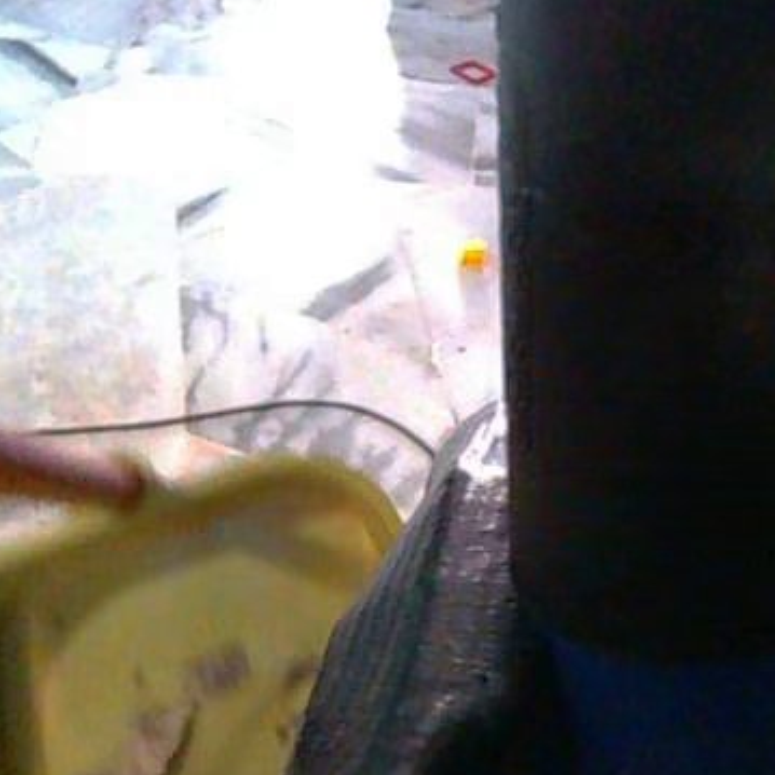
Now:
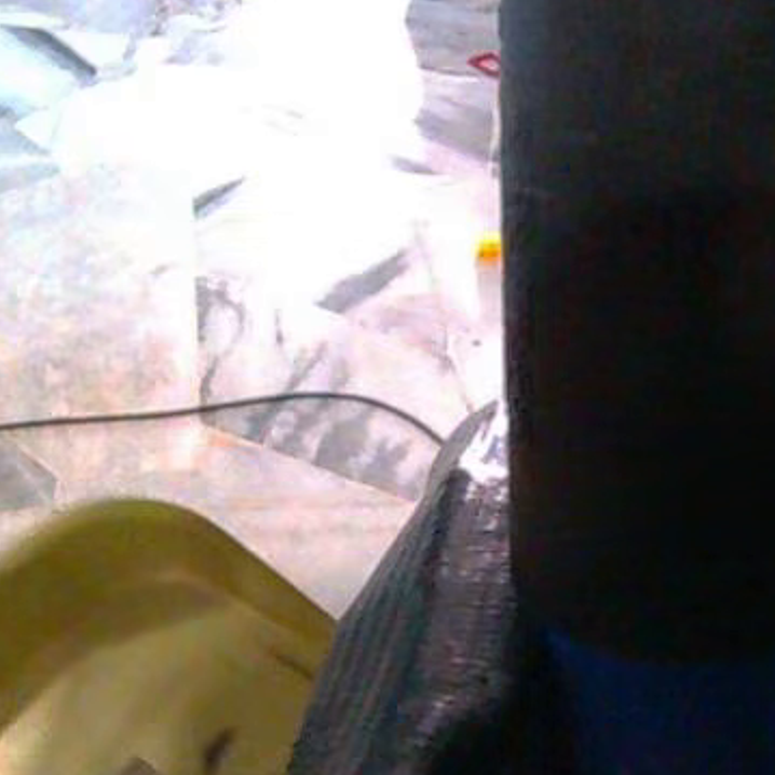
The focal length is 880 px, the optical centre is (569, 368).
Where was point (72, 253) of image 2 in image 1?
[55, 265]
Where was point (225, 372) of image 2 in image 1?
[211, 381]
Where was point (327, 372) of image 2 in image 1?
[312, 380]
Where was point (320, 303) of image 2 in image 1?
[305, 311]
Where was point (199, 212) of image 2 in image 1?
[182, 222]
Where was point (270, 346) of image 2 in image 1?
[255, 355]
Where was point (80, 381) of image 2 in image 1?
[65, 392]
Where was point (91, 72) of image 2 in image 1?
[72, 83]
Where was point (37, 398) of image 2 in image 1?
[22, 409]
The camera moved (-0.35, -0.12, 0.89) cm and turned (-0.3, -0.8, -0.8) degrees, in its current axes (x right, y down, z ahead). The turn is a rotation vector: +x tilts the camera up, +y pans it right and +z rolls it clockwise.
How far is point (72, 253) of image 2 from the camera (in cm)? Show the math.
Match in image 1: (55, 265)
Lens distortion: small
Without the rotation = (55, 265) rotated by (0.3, 0.8, 0.8) degrees = (73, 254)
Disparity in x = 73 - 72 = 1 px, too small to triangulate
Depth by eye: about 110.0 cm
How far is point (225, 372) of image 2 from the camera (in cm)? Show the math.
Match in image 1: (211, 381)
Lens distortion: small
Without the rotation = (211, 381) rotated by (0.3, 0.8, 0.8) degrees = (225, 371)
Disparity in y = 371 - 372 = -1 px, too small to triangulate
Depth by eye: about 101.4 cm
